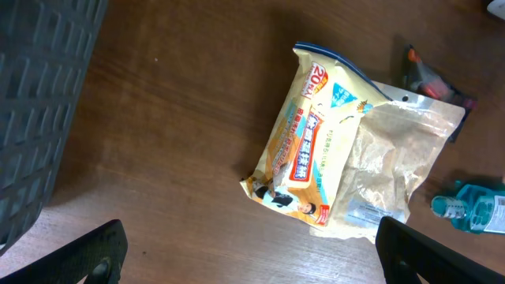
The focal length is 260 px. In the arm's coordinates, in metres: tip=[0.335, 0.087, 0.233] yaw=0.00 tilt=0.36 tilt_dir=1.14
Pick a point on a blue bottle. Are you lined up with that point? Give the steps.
Blue bottle: pixel (474, 210)
Going straight down, the gripper lands at: (223, 143)
Error right in the picture ≈ 0.359 m
Error up in the picture ≈ -0.097 m
Picture right, in the arm's axes = (cos(yaw), sin(yaw)) = (cos(0.00), sin(0.00)) = (1.000, 0.000)
Picture up, in the arm's axes = (-sin(yaw), cos(yaw)) = (0.000, 1.000)
Move = error right × picture right + error up × picture up = 0.359 × (1.000, 0.000) + (-0.097) × (0.000, 1.000) = (0.359, -0.097) m
New position = tip + move = (0.335, 0.087) + (0.359, -0.097) = (0.694, -0.010) m
Distance to move = √(0.359² + (-0.097)²) = 0.372 m
Lined up (within 0.02 m)? 0.372 ≥ 0.02, so no
